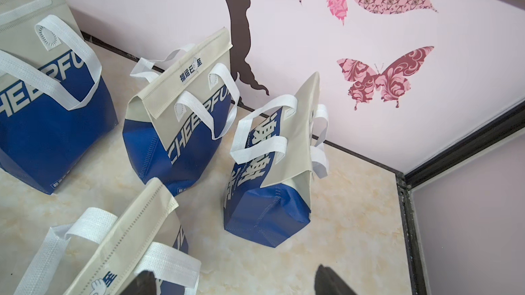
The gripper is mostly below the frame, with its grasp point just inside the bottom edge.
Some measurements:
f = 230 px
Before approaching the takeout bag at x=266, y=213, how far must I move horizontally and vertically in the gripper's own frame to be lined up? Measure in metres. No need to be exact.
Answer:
Right: 0.05 m, down: 0.16 m.
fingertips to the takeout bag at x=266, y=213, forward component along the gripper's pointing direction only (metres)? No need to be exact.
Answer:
About 0.23 m.
